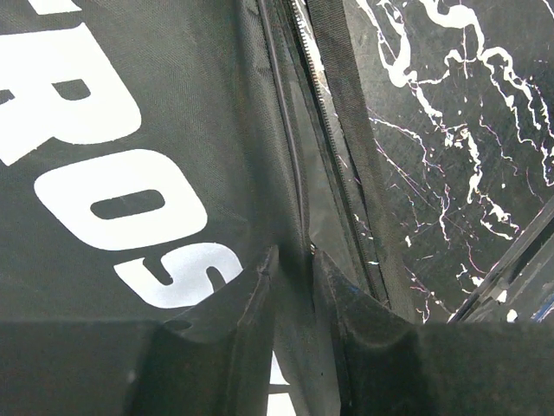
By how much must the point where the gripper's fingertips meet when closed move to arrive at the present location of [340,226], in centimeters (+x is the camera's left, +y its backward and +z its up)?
(-3.0, -6.8, 0.8)

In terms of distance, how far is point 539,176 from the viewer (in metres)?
0.272

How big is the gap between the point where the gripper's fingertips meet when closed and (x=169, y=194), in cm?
6.9

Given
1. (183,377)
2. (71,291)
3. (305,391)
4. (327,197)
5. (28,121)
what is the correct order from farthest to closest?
(305,391) > (327,197) > (71,291) > (28,121) > (183,377)

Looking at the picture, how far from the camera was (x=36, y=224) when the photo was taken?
16.4cm

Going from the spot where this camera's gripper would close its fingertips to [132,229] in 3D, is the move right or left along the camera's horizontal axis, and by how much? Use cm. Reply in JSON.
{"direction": "left", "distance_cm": 7.4}

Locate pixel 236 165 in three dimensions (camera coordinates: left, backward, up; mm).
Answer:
(19, -183, 21)

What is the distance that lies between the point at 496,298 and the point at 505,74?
183 millimetres

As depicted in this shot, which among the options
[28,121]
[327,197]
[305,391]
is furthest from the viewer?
[305,391]

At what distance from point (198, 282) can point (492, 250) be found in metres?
0.223

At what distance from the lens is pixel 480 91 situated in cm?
22.8

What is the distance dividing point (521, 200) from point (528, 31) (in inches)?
4.67

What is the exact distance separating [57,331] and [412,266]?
0.249m

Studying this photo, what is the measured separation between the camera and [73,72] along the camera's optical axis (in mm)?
152

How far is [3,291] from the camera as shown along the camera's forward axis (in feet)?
0.548

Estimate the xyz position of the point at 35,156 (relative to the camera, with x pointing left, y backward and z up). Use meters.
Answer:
(0.097, -0.156, 0.021)

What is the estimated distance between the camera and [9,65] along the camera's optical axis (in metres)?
0.145

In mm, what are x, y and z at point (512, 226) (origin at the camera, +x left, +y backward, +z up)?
(-182, -279, -14)

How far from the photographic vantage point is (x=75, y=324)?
35 millimetres

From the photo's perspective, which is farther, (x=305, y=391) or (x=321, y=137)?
(x=305, y=391)

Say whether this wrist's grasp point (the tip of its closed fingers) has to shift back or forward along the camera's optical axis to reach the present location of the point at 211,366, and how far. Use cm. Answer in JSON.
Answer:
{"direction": "back", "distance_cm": 10.3}

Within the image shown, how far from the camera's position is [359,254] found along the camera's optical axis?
0.228 meters

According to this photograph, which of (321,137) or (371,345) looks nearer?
(371,345)

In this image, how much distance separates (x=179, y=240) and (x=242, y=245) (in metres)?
0.032

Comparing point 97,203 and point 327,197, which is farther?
point 327,197

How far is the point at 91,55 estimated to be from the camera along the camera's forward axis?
5.98 inches

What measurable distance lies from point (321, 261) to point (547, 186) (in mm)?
253
